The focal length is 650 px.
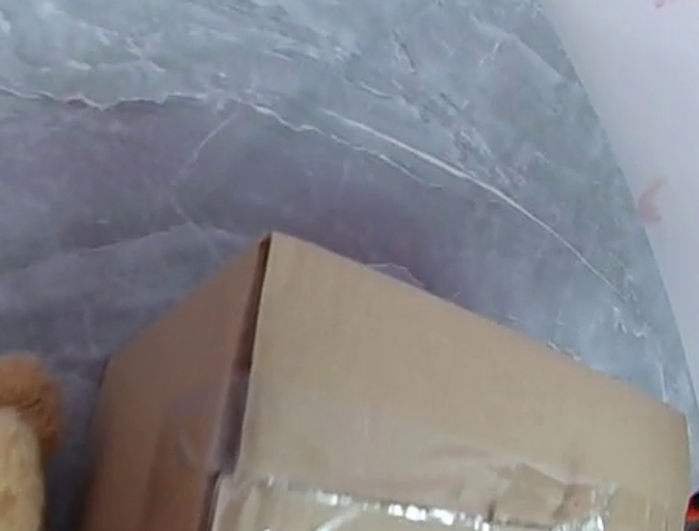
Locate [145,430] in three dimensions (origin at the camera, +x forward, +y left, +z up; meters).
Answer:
(0.200, 0.066, -0.053)

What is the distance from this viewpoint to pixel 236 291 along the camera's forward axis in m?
0.170

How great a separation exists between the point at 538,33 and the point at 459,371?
20.49 inches

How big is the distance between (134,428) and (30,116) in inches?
7.31

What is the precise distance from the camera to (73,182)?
30.6 centimetres

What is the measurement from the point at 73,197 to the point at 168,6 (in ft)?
0.471

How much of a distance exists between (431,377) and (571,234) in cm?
39.3

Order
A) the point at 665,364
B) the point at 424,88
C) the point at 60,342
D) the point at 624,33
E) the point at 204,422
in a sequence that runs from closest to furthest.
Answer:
the point at 204,422, the point at 60,342, the point at 424,88, the point at 665,364, the point at 624,33

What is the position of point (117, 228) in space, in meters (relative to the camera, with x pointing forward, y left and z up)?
(0.314, 0.116, 0.020)

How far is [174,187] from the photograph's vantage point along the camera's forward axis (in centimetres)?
33.8

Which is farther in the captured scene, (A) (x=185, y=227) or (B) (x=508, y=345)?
(A) (x=185, y=227)

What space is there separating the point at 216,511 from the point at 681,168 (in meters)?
0.665

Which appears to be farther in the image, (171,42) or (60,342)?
(171,42)

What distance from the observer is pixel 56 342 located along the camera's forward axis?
0.281 metres

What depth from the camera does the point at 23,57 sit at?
30.6 centimetres

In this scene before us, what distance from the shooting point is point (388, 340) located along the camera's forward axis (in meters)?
0.178

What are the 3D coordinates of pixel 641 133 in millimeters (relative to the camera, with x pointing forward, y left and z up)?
(665, -334, 153)

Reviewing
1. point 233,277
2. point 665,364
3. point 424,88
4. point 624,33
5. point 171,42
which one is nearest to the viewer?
point 233,277

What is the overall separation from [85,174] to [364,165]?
0.179 m

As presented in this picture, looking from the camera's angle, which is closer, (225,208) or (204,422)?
(204,422)

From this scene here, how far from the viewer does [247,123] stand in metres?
0.375

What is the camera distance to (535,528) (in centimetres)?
19.1

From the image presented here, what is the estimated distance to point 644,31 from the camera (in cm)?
62.1
